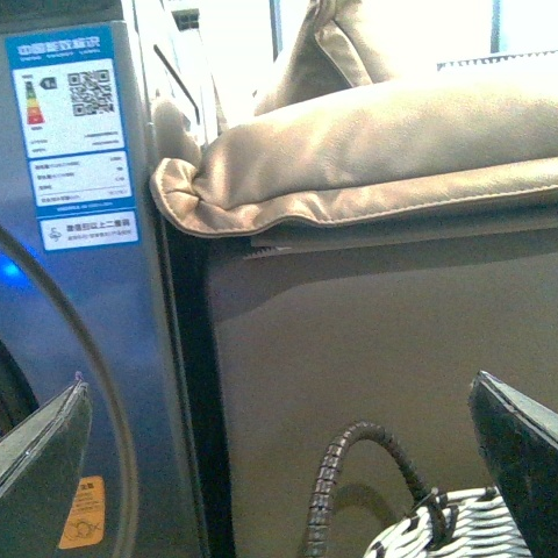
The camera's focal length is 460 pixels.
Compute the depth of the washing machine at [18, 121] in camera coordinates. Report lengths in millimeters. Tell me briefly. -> Estimated at 293 millimetres.
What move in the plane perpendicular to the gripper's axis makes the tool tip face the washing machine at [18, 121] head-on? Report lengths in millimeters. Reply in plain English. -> Needs 145 millimetres left and 13 millimetres up to point at the washing machine at [18, 121].
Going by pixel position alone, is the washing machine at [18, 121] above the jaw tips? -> Yes.
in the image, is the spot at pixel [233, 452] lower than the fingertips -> Yes.
